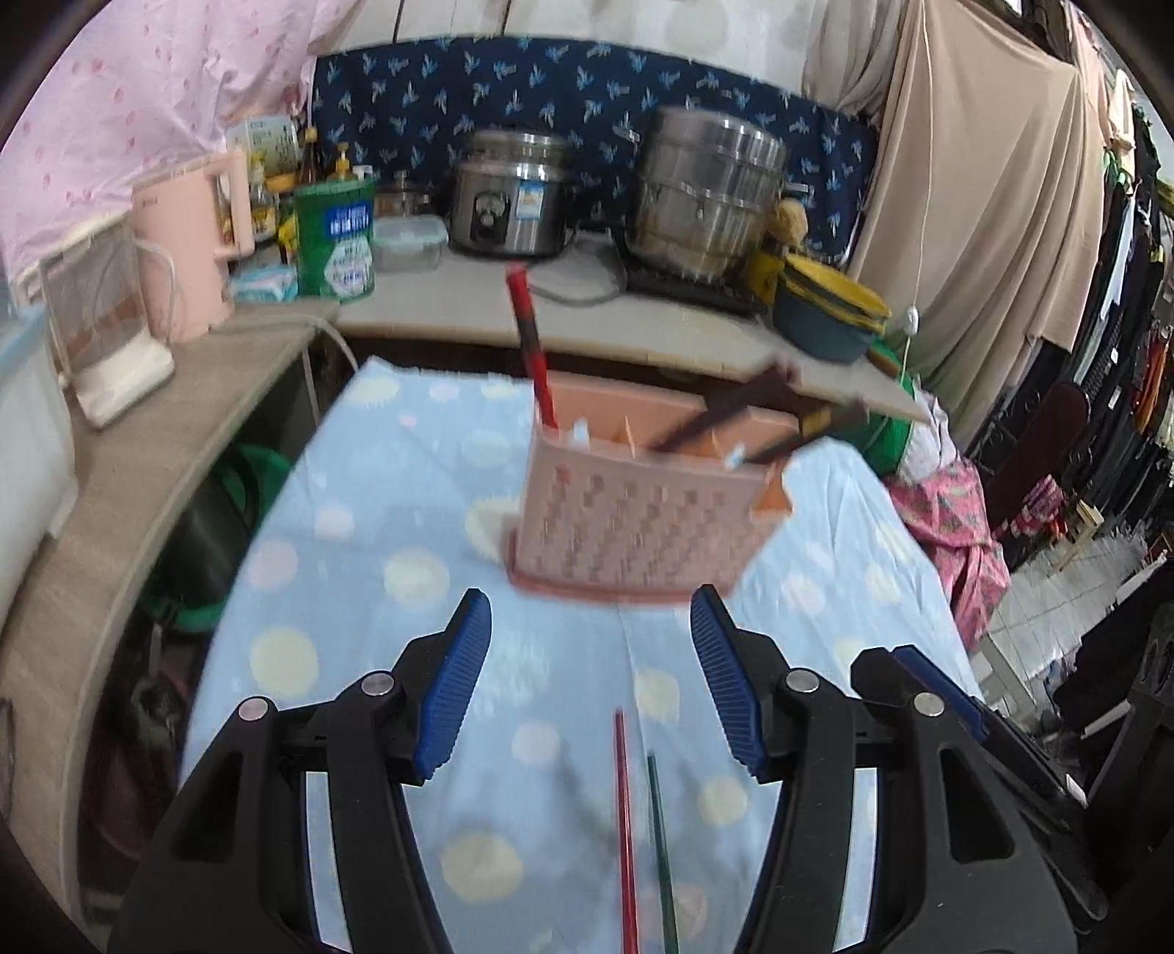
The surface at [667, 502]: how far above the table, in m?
0.106

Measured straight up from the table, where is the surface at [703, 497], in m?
0.112

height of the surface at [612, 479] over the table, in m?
0.118

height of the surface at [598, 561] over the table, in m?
0.041

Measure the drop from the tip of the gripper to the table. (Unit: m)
0.171

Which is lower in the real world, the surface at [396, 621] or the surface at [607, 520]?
surface at [396, 621]

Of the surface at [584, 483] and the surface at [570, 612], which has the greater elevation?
surface at [584, 483]

